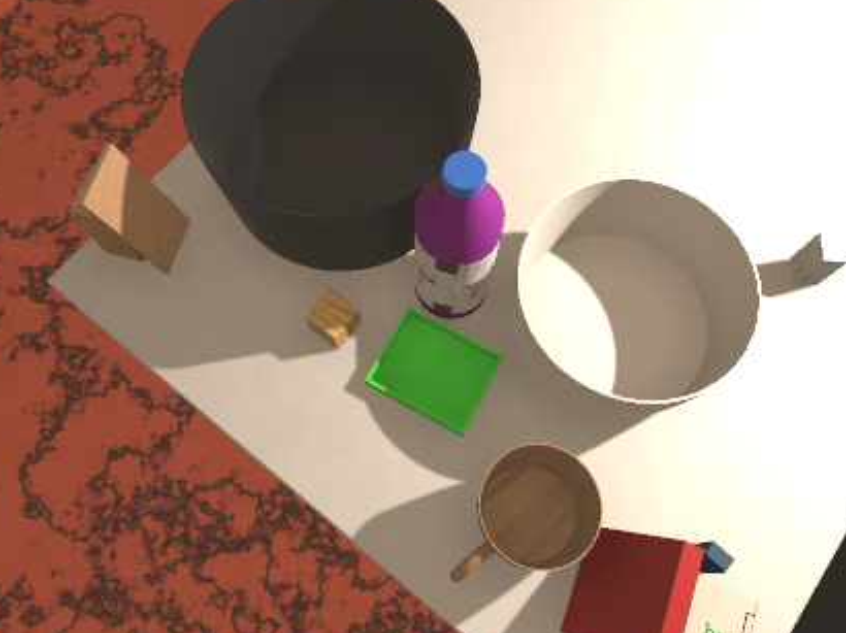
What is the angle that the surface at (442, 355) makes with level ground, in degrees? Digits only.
0
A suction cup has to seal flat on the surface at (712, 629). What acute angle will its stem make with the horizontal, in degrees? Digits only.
90
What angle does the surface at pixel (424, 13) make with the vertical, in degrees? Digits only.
3
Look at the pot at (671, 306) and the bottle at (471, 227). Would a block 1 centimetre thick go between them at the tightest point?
Yep.
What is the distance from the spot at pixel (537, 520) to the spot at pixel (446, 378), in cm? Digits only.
14
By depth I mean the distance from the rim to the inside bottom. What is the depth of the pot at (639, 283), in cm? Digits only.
10
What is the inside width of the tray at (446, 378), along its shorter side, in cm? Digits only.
7
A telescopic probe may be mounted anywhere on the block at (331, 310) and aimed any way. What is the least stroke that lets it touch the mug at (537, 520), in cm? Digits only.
17
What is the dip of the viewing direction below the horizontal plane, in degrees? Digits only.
71
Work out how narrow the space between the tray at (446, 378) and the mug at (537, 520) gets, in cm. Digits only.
4
